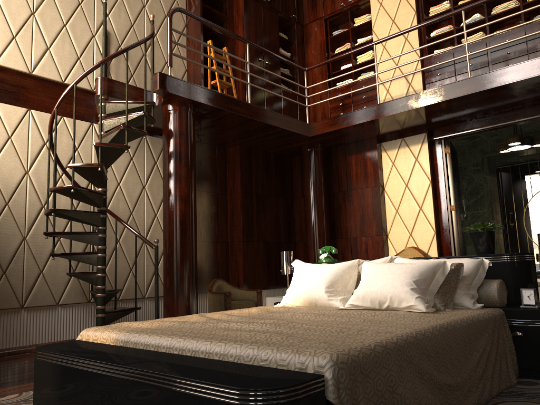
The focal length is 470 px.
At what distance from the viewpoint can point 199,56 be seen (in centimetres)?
559

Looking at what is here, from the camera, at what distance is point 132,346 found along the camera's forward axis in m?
1.91

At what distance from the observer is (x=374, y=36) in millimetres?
6056

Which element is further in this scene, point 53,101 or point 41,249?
point 53,101

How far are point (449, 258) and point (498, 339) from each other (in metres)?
0.76

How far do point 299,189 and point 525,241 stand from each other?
3.18m

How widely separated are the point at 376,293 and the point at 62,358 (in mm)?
1509

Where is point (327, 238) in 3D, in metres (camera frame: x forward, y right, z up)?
(5.87, 0.72, -0.45)

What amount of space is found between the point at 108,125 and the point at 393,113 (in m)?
2.87

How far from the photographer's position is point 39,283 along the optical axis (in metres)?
4.11

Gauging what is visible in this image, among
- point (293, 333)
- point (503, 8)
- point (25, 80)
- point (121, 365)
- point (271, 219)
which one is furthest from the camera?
point (271, 219)

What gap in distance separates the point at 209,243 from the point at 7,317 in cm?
231

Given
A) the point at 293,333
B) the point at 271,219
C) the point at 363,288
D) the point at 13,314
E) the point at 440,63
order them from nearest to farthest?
1. the point at 293,333
2. the point at 363,288
3. the point at 13,314
4. the point at 440,63
5. the point at 271,219

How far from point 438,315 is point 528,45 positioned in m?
3.96

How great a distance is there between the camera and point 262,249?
19.6ft

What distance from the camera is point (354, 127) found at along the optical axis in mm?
5388

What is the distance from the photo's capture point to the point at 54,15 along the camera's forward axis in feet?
14.8

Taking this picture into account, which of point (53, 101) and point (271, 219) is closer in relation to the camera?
point (53, 101)

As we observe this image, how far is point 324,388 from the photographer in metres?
1.27

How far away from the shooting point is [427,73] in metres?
5.60

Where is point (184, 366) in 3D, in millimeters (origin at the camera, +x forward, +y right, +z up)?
(1461, -268, -513)

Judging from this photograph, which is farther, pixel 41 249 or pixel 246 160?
pixel 246 160

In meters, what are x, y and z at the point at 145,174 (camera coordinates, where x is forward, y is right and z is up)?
(5.08, -1.35, 0.31)
